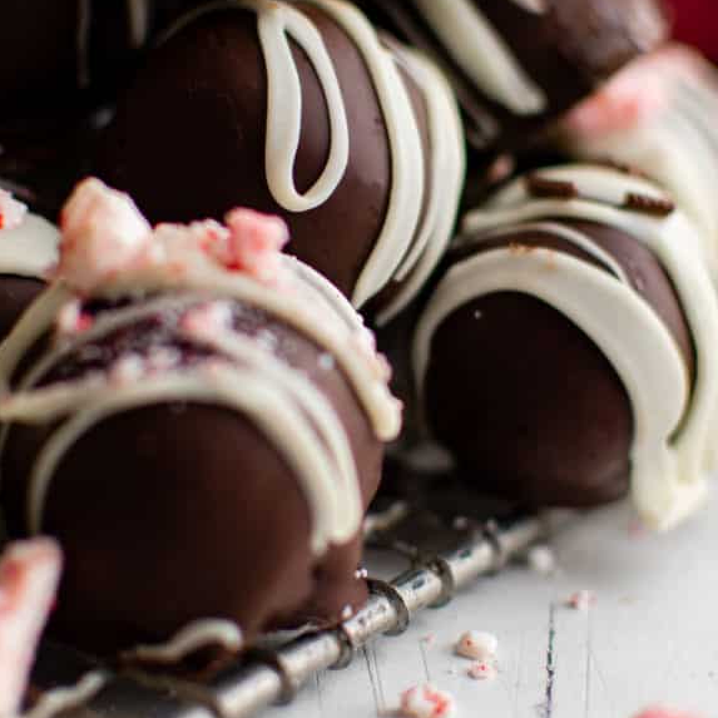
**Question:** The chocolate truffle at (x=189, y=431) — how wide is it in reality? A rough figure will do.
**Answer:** 32 mm

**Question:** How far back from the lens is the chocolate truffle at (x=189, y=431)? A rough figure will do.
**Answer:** 191 mm

